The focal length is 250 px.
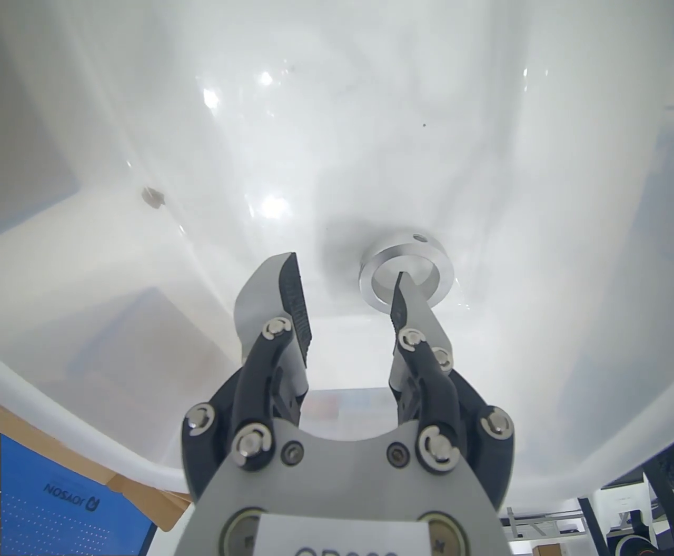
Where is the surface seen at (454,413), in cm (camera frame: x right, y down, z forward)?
(3.3, 3.6, 6.7)

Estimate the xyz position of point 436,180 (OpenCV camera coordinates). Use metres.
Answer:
(0.050, -0.048, 0.119)

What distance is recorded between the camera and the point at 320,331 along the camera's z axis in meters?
0.20

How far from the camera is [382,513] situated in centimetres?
4.9

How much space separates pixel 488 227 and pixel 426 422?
0.354 feet

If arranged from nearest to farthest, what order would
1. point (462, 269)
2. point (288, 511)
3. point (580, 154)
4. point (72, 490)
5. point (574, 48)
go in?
point (288, 511)
point (574, 48)
point (580, 154)
point (462, 269)
point (72, 490)

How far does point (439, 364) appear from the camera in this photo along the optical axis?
0.09m

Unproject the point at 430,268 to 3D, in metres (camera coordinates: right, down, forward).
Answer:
(0.057, -0.007, 0.147)

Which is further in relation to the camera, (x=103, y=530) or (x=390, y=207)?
(x=103, y=530)

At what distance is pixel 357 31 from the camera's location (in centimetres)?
8.7

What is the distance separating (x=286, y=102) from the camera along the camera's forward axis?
102mm

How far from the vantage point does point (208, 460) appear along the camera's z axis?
0.207 ft

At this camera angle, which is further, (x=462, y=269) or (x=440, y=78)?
(x=462, y=269)

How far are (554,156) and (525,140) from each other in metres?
0.02

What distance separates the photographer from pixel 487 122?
10.2 cm

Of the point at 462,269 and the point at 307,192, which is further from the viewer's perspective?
the point at 462,269

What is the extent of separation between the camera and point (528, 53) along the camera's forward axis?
0.279 feet

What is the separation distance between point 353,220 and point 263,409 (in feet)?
0.33

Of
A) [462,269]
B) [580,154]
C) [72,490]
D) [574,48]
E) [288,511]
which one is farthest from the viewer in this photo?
[72,490]

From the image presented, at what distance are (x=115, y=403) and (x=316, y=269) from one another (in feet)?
0.39

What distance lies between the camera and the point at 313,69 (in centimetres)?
9.5

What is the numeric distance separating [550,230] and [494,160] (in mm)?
53

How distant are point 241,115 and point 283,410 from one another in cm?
11.8
